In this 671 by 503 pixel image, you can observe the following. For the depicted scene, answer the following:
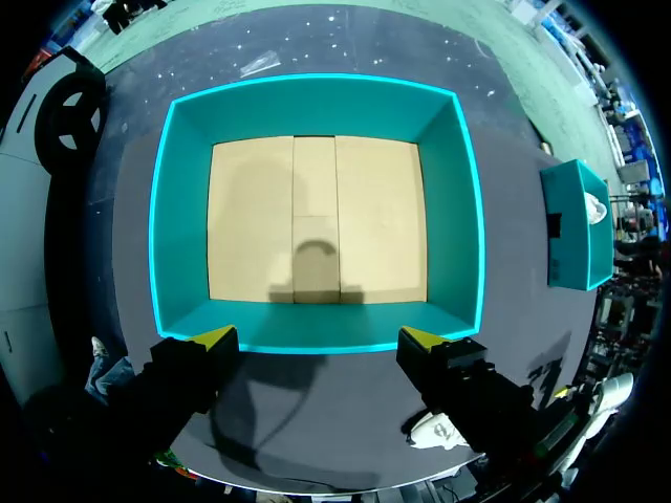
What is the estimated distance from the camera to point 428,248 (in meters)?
0.33

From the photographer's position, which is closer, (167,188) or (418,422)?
(167,188)

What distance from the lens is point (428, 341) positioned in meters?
0.08

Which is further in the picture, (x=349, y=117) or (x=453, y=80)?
(x=453, y=80)

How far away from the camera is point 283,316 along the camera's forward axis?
0.27m

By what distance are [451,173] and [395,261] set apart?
0.513 feet

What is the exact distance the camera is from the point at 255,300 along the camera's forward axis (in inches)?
12.84

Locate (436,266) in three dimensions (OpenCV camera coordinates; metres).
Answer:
(0.163, 0.024, 0.305)

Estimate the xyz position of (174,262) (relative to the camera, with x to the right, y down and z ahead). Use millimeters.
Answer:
(-195, 15, 234)

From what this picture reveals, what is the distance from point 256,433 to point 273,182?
496mm

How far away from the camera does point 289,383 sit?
33.3cm

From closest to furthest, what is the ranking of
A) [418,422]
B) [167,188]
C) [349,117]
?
[167,188] → [349,117] → [418,422]

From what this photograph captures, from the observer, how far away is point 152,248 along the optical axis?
191 millimetres

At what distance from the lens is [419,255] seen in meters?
0.33

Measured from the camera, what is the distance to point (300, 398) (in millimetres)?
334

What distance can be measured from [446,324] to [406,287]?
0.364 ft

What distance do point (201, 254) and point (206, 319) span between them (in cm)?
11.2

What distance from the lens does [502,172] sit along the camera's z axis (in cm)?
34.2

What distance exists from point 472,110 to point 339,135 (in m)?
0.32

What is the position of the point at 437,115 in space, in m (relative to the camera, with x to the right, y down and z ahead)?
(0.156, -0.192, 0.244)

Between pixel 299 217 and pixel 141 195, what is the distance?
34.1 cm

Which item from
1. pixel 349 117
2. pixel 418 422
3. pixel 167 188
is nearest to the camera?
pixel 167 188

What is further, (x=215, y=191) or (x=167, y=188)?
(x=215, y=191)
